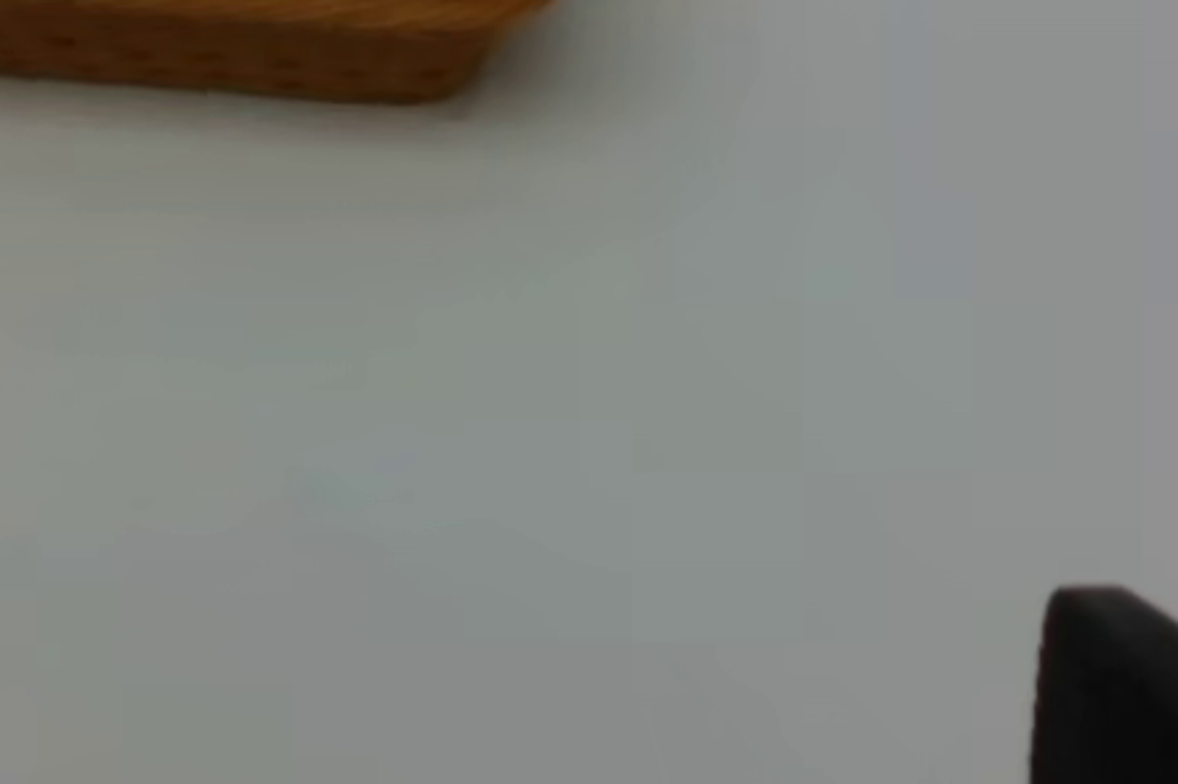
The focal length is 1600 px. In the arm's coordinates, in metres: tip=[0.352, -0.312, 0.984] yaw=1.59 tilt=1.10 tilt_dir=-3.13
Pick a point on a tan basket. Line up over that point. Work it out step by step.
Tan basket: at (147, 33)
Where the gripper would land: below the image
Error right in the image ≈ -0.098 m
Error up in the image ≈ 0.343 m
Image right, in the arm's axes = (cos(yaw), sin(yaw)) = (cos(1.59), sin(1.59)) = (-0.019, 1.000)
Image up, in the arm's axes = (-sin(yaw), cos(yaw)) = (-1.000, -0.019)
Move = error right × image right + error up × image up = -0.098 × (-0.019, 1.000) + 0.343 × (-1.000, -0.019) = (-0.341, -0.105) m
Goal = tip + move = (0.352, -0.312) + (-0.341, -0.105) = (0.011, -0.417) m
Length of the move = √((-0.341)² + (-0.105)²) = 0.357 m
Lined up to begin with (within 0.02 m)? 0.357 ≥ 0.02, so no
